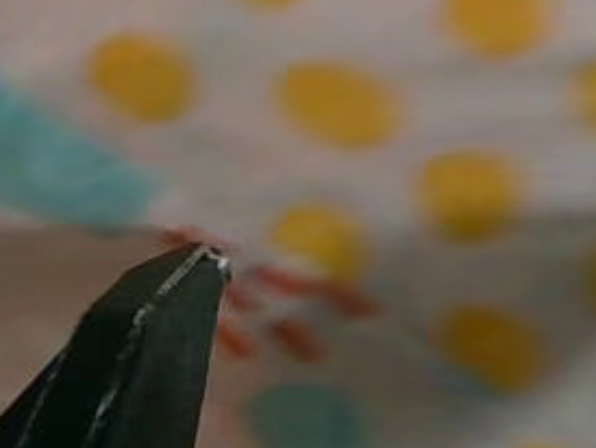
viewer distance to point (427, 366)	14cm
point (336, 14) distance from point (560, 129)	4cm
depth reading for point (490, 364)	14cm
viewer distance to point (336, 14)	13cm
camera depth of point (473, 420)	14cm
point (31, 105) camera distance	12cm
